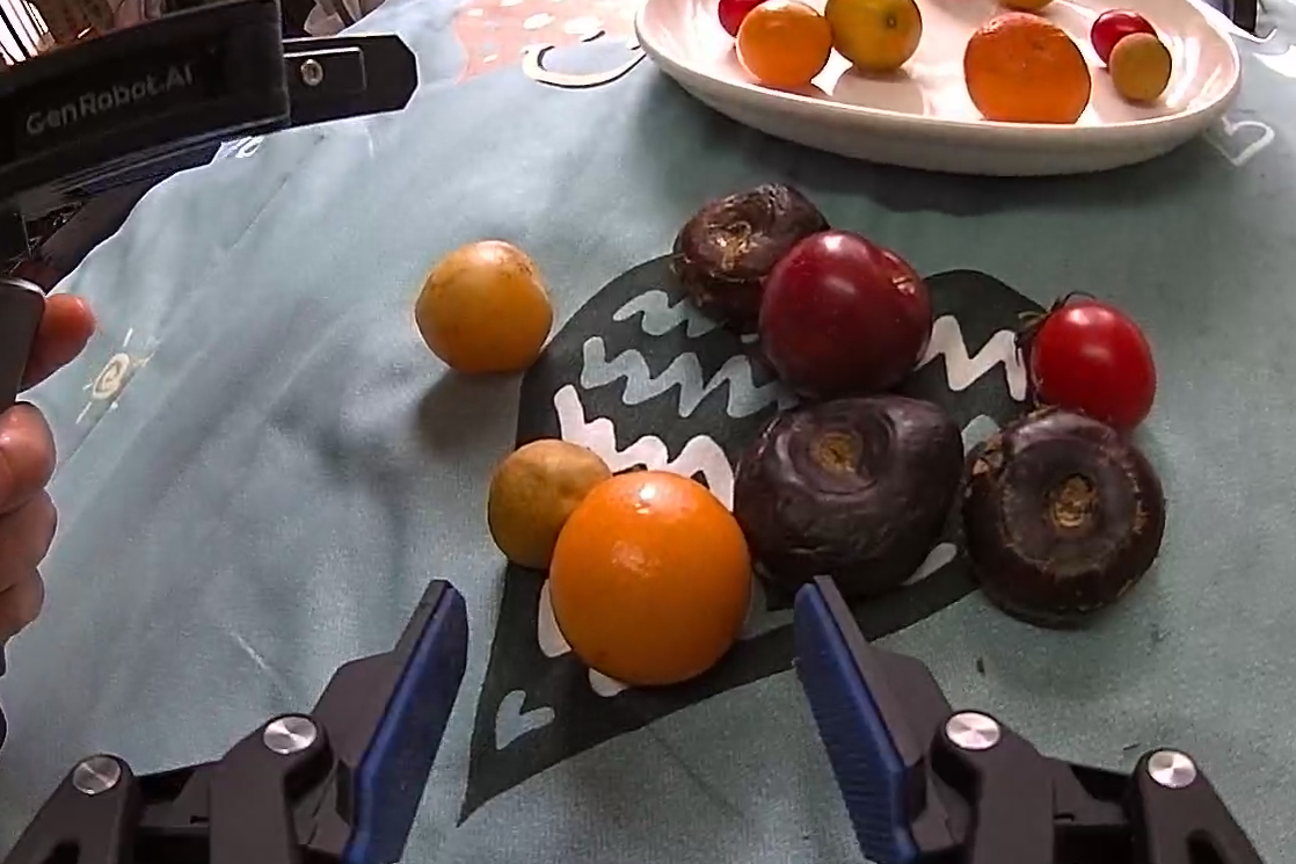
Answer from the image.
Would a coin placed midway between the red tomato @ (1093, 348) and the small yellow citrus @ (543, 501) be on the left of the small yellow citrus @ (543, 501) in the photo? no
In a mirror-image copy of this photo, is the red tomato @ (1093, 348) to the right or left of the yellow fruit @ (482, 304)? left
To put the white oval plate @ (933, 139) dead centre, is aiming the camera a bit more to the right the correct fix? yes
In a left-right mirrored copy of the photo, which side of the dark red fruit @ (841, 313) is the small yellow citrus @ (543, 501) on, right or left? right
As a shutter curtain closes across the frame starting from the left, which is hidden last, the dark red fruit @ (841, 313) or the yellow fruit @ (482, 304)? the dark red fruit
